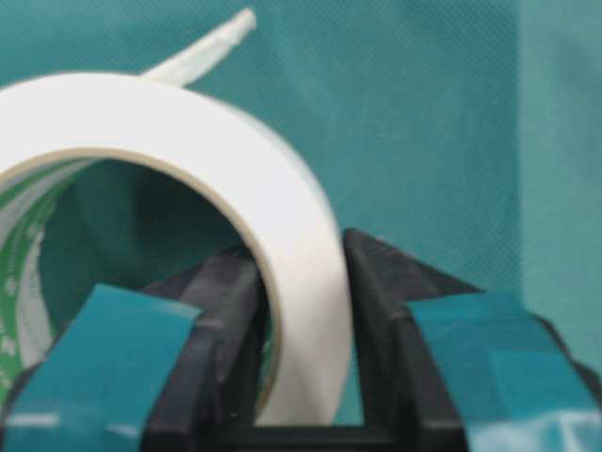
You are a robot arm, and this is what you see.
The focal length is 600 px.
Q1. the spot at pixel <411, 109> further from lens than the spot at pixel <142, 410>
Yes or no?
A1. Yes

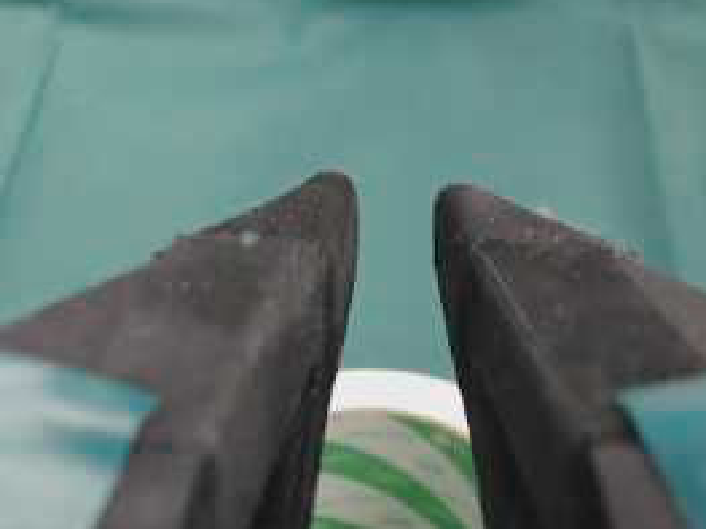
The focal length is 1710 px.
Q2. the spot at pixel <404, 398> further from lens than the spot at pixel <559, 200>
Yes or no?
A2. No

